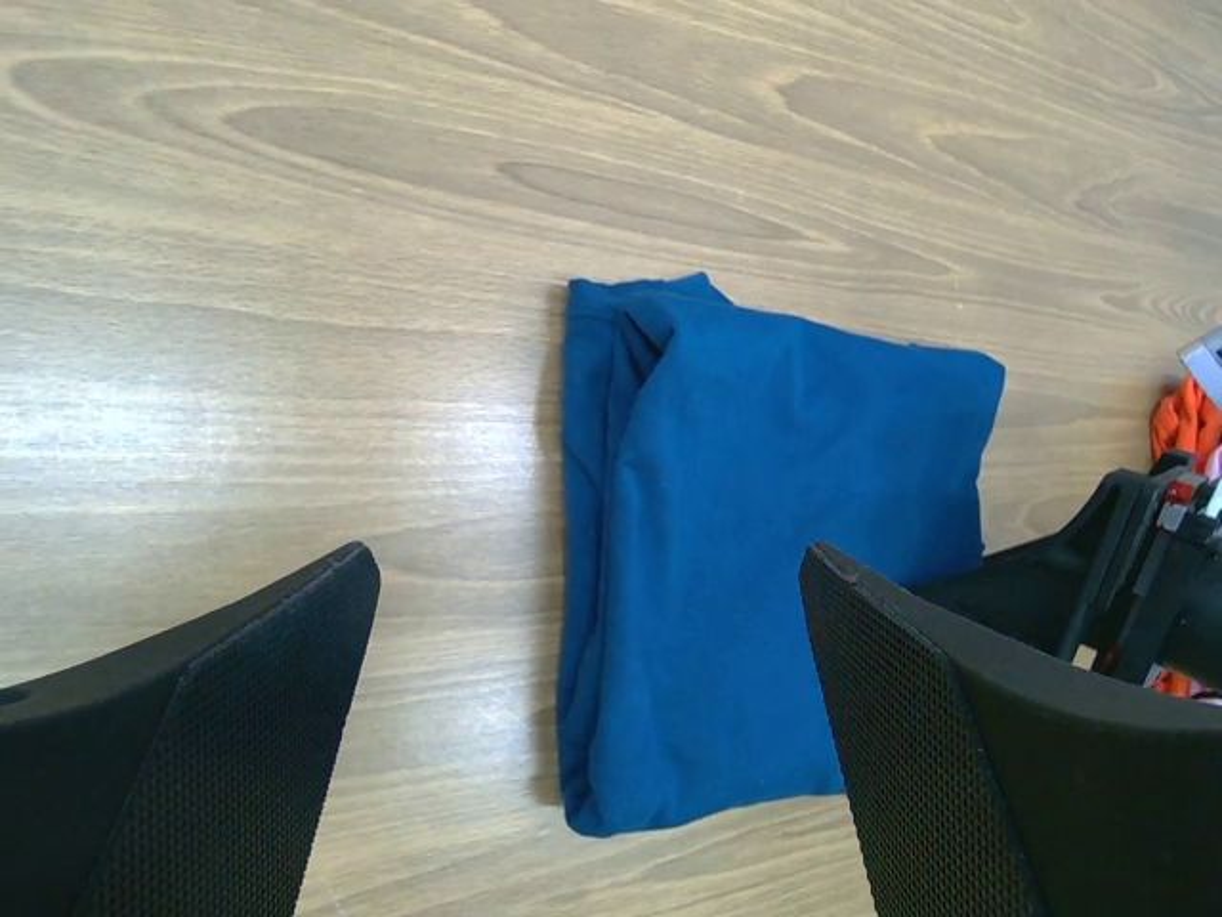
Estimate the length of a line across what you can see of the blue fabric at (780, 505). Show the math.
True span ≈ 20.2 cm
Edges: (776, 796), (784, 315)
Span in the image = √((784 - 776)² + (796 - 315)²) = 481 px
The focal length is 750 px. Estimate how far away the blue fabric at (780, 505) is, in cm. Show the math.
Depth = focal length × true span / span in the image = 750 × 20.2 / 481 = 31.5 cm
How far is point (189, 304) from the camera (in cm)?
24.1
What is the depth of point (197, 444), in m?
0.240
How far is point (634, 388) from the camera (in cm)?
28.9
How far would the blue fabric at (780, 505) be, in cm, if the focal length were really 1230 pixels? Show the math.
Depth = focal length × true span / span in the image = 1230 × 20.2 / 481 = 51.7 cm
